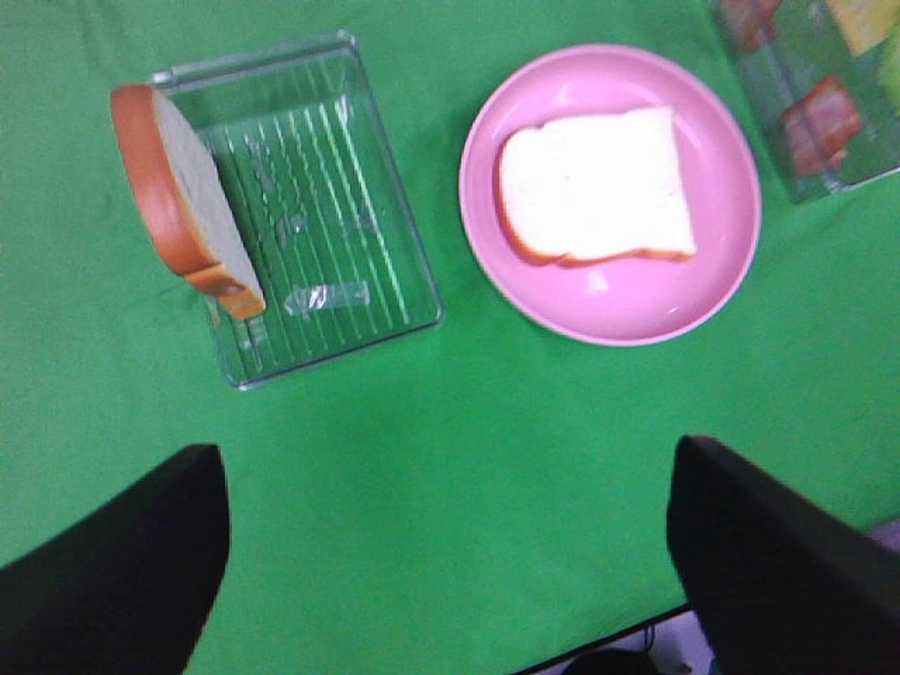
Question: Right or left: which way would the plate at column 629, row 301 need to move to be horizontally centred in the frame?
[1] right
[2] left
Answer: 2

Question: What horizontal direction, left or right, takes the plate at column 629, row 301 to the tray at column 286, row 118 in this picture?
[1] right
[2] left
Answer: 2

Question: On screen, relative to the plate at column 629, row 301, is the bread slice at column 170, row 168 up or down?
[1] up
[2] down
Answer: 1

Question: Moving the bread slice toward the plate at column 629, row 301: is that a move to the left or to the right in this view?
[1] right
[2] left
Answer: 1

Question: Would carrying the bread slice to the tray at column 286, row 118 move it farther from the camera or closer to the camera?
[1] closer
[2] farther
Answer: 2

